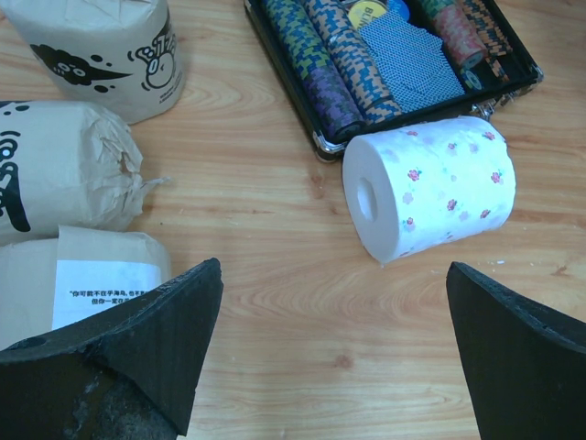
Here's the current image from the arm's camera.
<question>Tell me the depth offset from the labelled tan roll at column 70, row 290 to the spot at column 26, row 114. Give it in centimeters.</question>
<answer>3.9 centimetres.</answer>
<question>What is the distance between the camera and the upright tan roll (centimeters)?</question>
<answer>30.4 centimetres from the camera.</answer>
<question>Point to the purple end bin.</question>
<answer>This photo doesn't show any purple end bin.</answer>
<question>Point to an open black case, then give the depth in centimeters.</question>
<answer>column 400, row 87, 41.6 centimetres</answer>
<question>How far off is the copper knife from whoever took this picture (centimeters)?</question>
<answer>There isn't a copper knife in this view.</answer>
